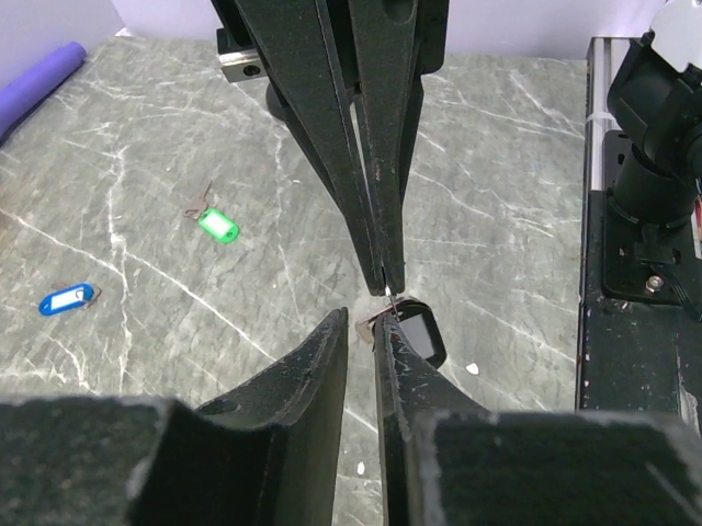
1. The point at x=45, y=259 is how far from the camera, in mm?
479 millimetres.
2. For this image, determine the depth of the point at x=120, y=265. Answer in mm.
460 millimetres.
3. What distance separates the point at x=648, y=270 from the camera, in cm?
35.9 centimetres.
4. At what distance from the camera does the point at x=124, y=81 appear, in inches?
26.1 inches.
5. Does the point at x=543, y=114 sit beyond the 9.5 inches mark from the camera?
Yes.
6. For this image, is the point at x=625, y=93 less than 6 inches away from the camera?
No.
